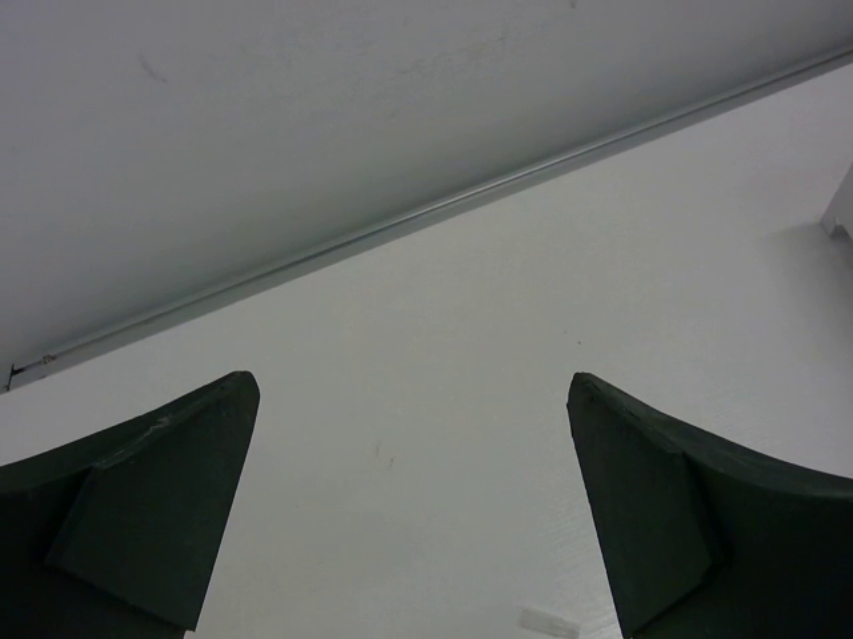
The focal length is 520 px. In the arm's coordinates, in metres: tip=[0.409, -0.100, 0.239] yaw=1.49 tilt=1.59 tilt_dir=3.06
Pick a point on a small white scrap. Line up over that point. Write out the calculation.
Small white scrap: at (531, 619)
Spot straight below the gripper: (490, 589)
Error right in the picture ≈ 0.023 m
Error up in the picture ≈ -0.017 m
Picture right, in the arm's axes = (cos(yaw), sin(yaw)) = (cos(1.49), sin(1.49)) = (0.081, 0.997)
Picture up, in the arm's axes = (-sin(yaw), cos(yaw)) = (-0.997, 0.081)
Move = error right · picture right + error up · picture up = 0.023 · (0.081, 0.997) + (-0.017) · (-0.997, 0.081) = (0.019, 0.022) m
Goal = tip + move = (0.409, -0.100) + (0.019, 0.022) = (0.428, -0.078) m
Distance to move = √(0.019² + 0.022²) = 0.029 m
Already lined up (within 0.02 m)? 0.029 ≥ 0.02, so no
